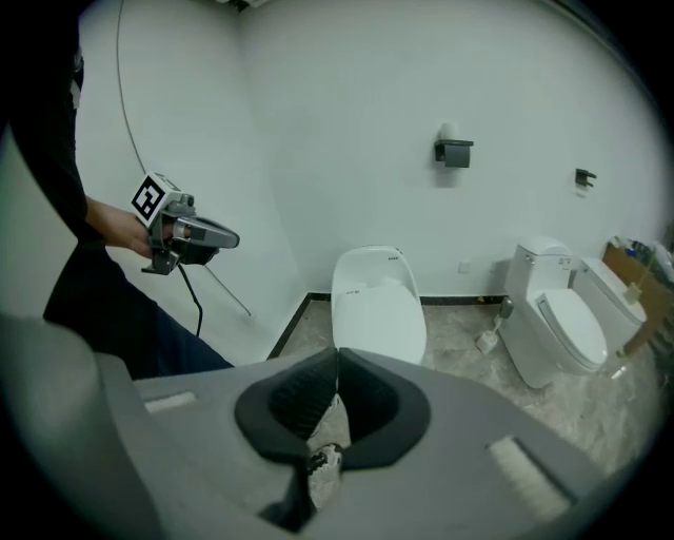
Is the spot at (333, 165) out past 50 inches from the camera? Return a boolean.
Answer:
False
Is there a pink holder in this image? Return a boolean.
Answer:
False
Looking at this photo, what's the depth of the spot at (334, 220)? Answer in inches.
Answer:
~40.4 inches.
